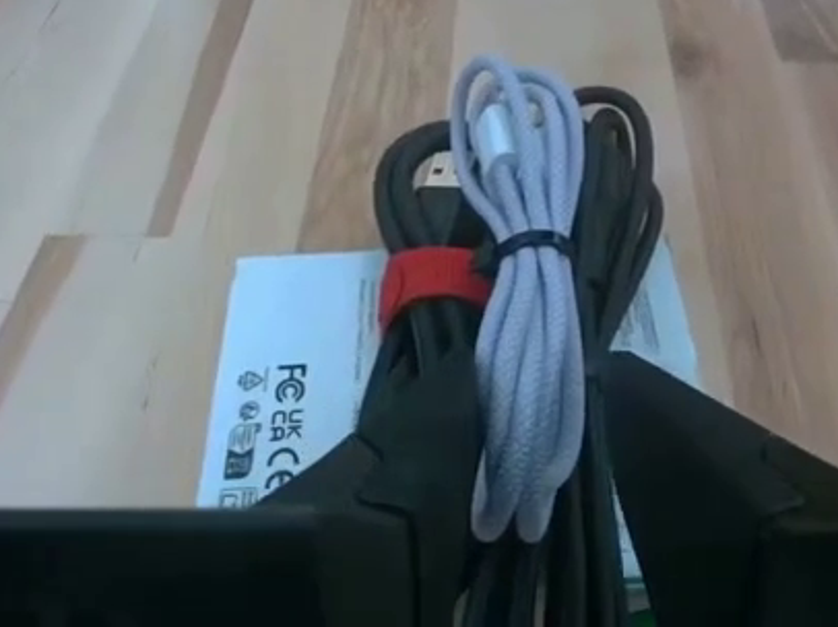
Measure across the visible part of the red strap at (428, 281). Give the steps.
Actual size ≈ 2.1 cm
Edge pixels: (381, 292), (474, 271)
Apparent size = √((474 - 381)² + (292 - 271)²) = 95 px
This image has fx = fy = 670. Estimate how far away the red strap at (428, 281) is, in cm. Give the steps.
Depth = focal length × actual size / apparent size = 670 × 2.1 / 95 = 14.8 cm
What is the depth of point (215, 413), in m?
0.16
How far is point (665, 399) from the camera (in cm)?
8.5
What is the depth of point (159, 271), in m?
0.22
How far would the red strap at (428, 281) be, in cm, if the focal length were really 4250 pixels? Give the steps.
Depth = focal length × actual size / apparent size = 4250 × 2.1 / 95 = 93.9 cm
